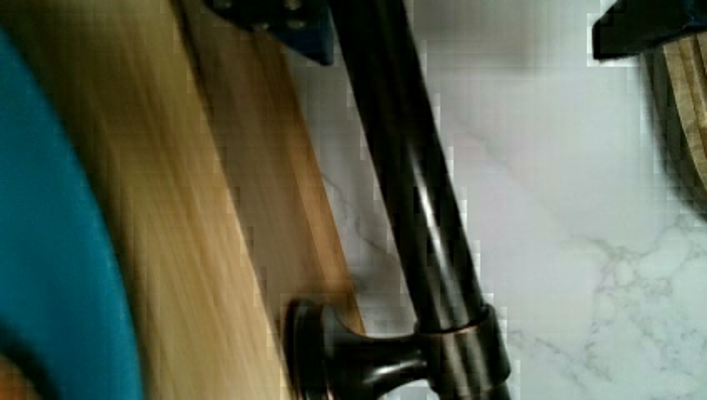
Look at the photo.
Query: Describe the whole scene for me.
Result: A dark, shiny metal bar with a round-based mount runs beside a light wooden surface, with a white marble-patterned surface behind it. Part of a blue curved object shows at the left, and something wooden with a curved edge is cut off at the right. Two dark gripper fingers poke in from the top and the upper right, and the image is a bit blurry.
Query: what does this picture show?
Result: A close wrist-camera view of a dark metal bar, apparently a handle, mounted on light wood over a white marble-patterned surface.
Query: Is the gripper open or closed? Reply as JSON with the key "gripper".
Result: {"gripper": "open"}
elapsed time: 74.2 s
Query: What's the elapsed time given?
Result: 74.2 s
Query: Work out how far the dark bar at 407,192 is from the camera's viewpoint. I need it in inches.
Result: 5.9 inches
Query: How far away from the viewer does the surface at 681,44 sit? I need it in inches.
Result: 8.2 inches
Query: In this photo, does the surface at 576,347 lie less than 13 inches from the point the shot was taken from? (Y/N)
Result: Y
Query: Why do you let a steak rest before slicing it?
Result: Resting lets the juices settle so less runs out when you cut it.
